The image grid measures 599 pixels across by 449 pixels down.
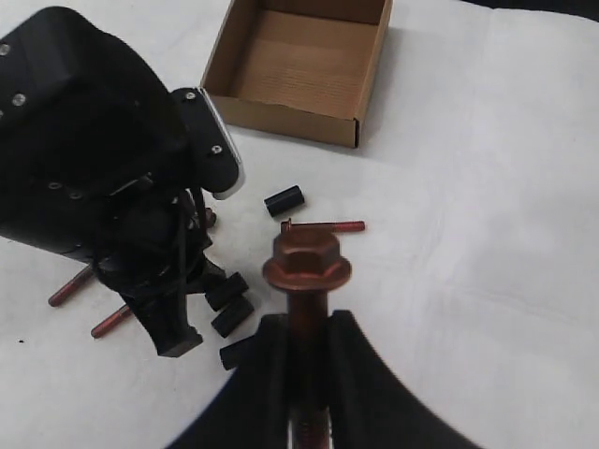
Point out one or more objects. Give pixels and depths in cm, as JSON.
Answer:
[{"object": "cardboard box", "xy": [291, 116], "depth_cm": 41.5}]

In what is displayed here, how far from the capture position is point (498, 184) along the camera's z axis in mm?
419

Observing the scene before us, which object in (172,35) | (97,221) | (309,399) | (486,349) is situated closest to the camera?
(309,399)

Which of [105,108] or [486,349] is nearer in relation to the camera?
[105,108]

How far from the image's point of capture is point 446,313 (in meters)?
0.382

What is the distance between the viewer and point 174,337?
0.289 m

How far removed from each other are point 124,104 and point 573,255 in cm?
37.1

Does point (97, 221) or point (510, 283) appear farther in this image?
point (510, 283)

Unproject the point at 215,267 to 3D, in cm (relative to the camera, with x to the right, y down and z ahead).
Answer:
(-7.4, 5.2, 38.4)

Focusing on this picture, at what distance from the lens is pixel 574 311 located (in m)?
0.375

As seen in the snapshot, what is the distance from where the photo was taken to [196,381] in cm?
37.8

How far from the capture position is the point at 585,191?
410mm

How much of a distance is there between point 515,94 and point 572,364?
0.819 feet

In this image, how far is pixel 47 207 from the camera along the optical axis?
0.218m

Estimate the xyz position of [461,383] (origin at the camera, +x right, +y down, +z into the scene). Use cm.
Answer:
(12.3, 14.0, 36.2)

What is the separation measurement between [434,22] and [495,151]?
15.9 centimetres

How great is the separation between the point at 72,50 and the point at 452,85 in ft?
1.221

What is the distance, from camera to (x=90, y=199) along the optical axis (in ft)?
0.751
